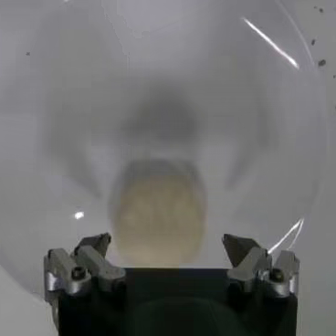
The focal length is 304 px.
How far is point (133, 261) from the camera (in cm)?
26.5
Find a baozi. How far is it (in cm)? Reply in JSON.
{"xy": [159, 213], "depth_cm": 26.9}
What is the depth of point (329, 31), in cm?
28.2
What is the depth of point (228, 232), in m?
0.278
